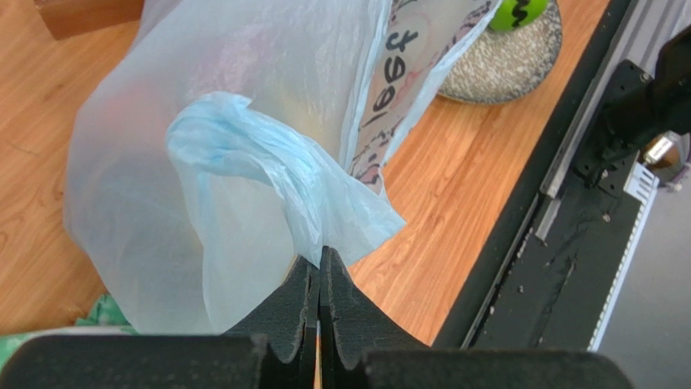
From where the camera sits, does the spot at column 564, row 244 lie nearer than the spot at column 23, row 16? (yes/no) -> No
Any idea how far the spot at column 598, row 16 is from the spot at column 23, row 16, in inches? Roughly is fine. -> 28 inches
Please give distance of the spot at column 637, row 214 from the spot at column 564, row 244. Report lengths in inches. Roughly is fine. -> 5 inches
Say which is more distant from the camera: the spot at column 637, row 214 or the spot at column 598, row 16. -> The spot at column 598, row 16
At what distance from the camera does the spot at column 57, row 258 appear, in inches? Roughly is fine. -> 14 inches
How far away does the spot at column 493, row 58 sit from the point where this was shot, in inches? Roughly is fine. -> 21 inches
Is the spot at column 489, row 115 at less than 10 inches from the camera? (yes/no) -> No
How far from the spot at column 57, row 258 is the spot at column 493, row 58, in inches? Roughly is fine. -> 20 inches
